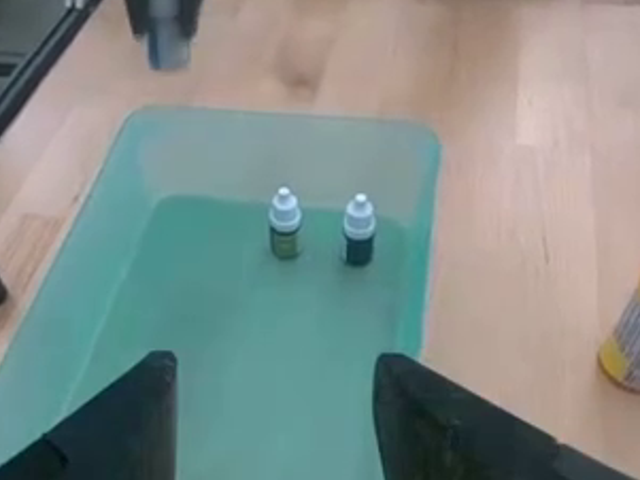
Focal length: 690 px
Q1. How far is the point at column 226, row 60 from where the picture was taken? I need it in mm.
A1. 579 millimetres

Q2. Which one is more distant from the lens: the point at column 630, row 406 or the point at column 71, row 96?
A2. the point at column 71, row 96

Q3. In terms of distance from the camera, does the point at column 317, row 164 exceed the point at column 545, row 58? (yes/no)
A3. no

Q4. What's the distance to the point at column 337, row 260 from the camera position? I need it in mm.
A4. 426 millimetres

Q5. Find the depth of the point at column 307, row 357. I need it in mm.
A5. 377 millimetres

